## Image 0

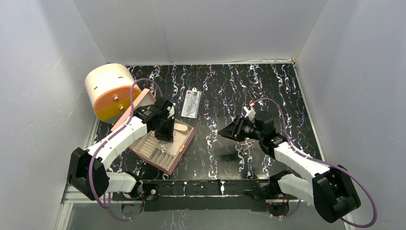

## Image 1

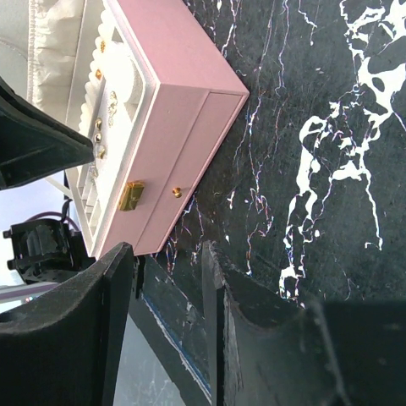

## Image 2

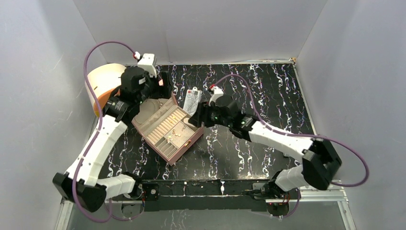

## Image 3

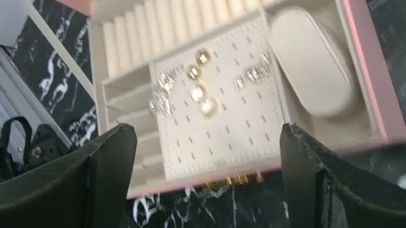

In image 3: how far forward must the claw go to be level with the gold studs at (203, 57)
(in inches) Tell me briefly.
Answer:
Estimated 4.6 inches.
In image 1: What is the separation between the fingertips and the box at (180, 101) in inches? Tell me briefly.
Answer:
Around 5.7 inches, I'd say.
